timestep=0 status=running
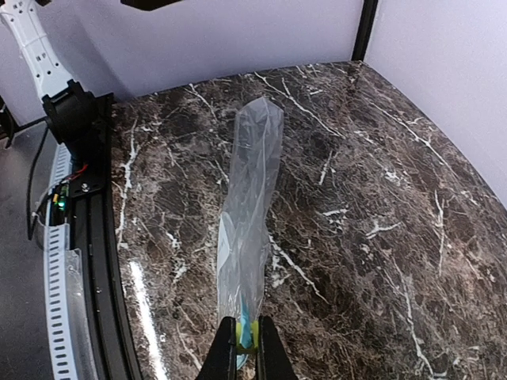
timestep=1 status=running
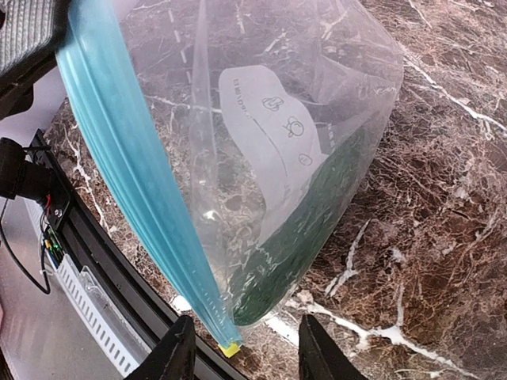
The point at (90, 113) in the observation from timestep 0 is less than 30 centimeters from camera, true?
No.

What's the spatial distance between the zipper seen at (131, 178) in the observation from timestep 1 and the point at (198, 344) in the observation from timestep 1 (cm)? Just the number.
23.9

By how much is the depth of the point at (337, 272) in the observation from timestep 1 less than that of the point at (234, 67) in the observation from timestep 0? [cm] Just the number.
44.5

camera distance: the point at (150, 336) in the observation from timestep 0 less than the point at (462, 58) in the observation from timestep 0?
Yes.

